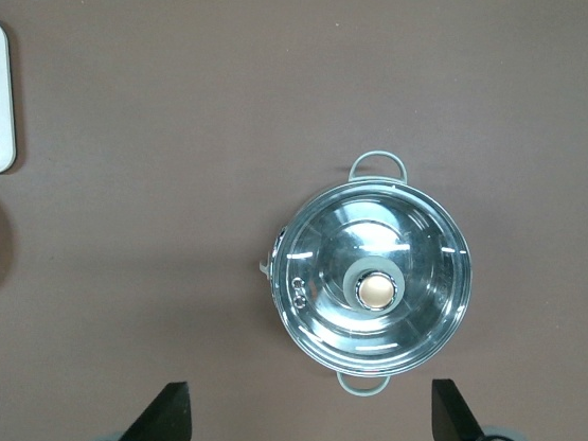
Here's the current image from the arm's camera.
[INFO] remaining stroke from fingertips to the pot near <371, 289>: 28 centimetres.
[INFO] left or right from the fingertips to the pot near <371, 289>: Right.
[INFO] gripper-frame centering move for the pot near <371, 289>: 5 centimetres to the right, 3 centimetres down.
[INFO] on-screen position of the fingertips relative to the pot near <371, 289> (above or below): Below.
